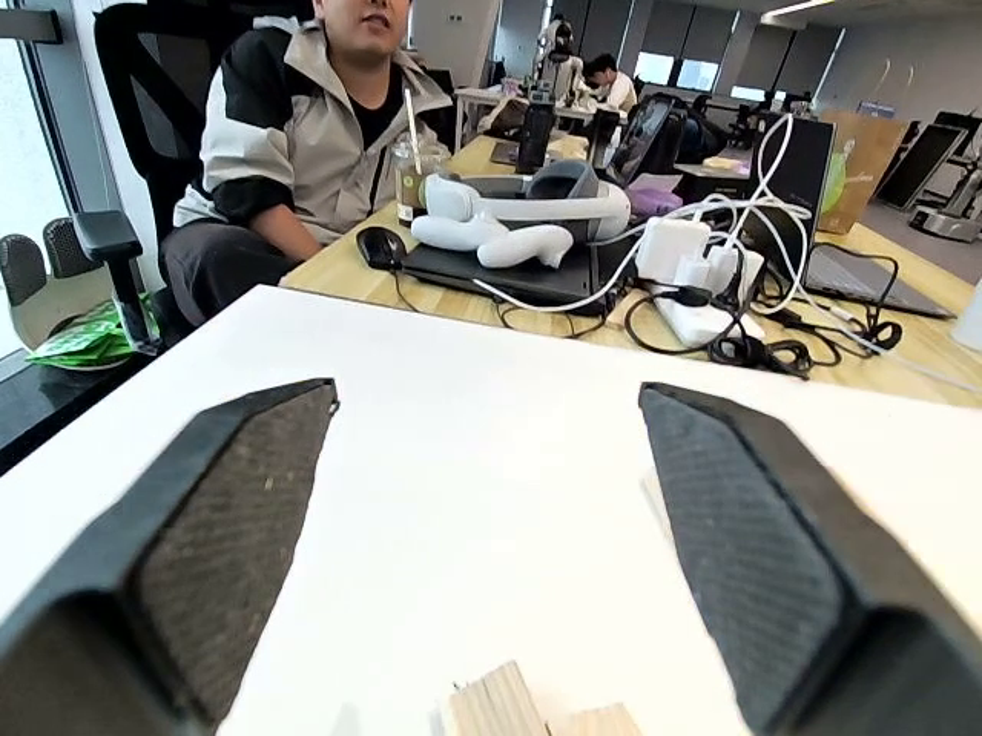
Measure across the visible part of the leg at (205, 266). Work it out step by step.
Real size ≈ 16.8 cm
Edges: (172, 285), (262, 237)
Size in the image = sqrt((262 - 172)^2 + (285 - 237)^2) = 102 px
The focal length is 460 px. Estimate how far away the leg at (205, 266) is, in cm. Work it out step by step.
Depth = focal length * real size / size in the image = 460 * 16.8 / 102 = 75.8 cm
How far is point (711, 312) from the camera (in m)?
0.58
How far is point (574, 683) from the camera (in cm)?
23.0
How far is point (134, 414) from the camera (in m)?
0.35
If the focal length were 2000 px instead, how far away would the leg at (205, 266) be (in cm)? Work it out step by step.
Depth = focal length * real size / size in the image = 2000 * 16.8 / 102 = 329.4 cm
